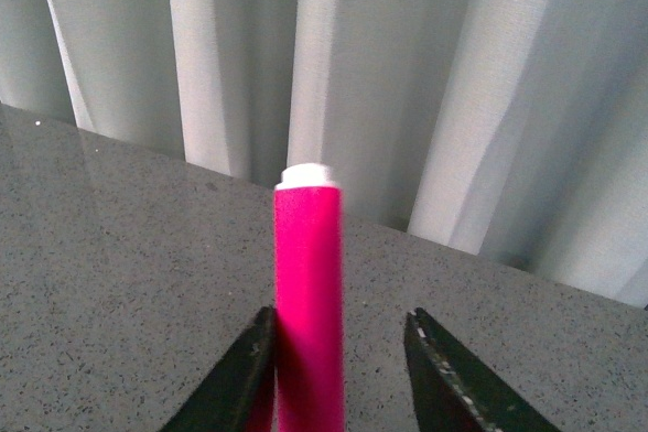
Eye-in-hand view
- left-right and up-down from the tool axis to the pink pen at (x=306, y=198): left 0.6 cm; up 2.9 cm
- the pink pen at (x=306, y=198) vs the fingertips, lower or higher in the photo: higher
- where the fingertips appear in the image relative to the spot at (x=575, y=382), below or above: above
